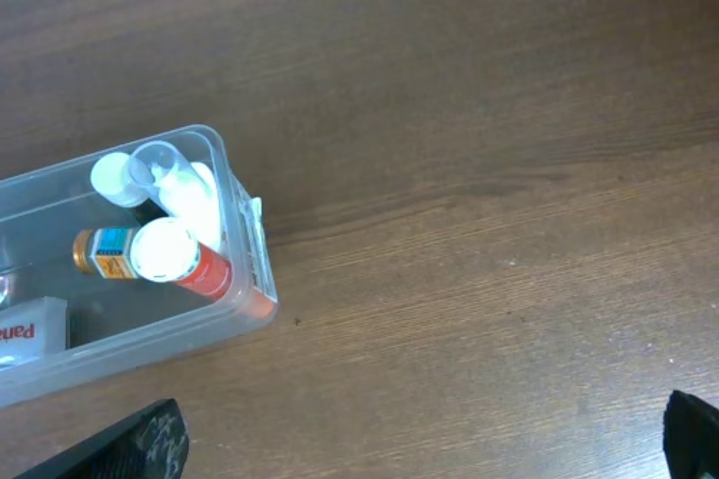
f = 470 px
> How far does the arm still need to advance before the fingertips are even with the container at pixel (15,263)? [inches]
About 10.9 inches, forward only.
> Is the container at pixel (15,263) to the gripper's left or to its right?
I'd say left.
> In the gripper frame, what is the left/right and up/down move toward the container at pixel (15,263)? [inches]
You'd move 13.2 inches left and 3.8 inches down.
